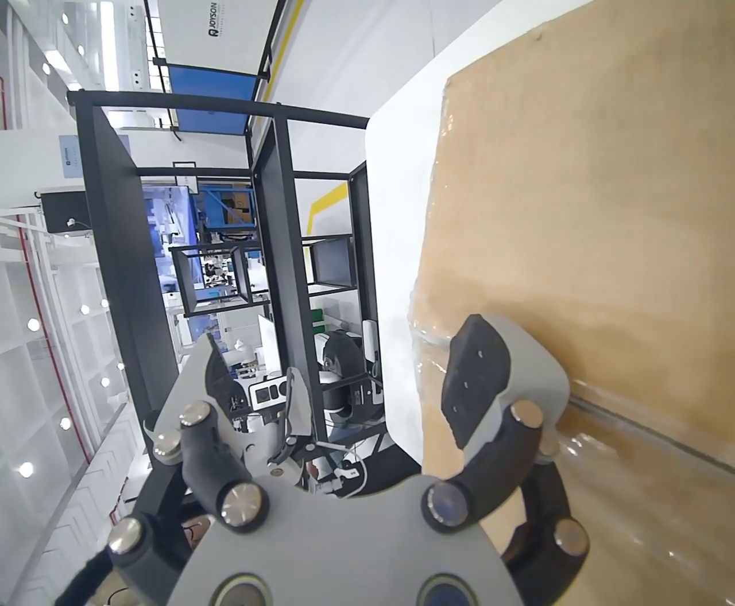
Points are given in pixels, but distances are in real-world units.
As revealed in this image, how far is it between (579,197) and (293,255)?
530mm

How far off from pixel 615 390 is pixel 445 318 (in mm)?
70

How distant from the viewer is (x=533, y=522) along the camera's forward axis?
0.224 ft

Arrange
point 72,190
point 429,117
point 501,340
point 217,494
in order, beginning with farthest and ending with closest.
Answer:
point 72,190 → point 429,117 → point 501,340 → point 217,494

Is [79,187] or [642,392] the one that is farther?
[79,187]

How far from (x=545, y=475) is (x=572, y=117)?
10.3cm

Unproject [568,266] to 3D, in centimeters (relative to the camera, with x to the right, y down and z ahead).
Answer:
(6.5, -1.1, 8.4)

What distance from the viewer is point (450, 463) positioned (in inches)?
5.75

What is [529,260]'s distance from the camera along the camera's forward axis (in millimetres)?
95

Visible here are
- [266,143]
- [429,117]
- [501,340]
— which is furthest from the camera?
[266,143]

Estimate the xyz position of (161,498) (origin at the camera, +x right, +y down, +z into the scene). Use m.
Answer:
(-0.052, 0.051, 0.068)

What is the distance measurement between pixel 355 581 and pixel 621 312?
0.298ft

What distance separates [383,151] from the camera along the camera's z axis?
1.433ft

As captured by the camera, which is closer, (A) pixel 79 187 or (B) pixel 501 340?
(B) pixel 501 340

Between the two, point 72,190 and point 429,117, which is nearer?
point 429,117

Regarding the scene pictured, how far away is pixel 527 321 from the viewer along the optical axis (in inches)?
3.89

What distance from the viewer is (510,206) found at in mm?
99

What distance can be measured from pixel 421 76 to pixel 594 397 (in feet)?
1.34

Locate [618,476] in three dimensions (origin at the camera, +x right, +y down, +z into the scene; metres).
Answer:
(0.078, 0.053, 0.078)

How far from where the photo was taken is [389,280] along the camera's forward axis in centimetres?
48.7

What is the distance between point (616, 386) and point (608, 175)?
0.06 meters

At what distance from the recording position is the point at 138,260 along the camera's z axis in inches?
22.77

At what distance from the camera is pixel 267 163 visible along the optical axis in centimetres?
65.4
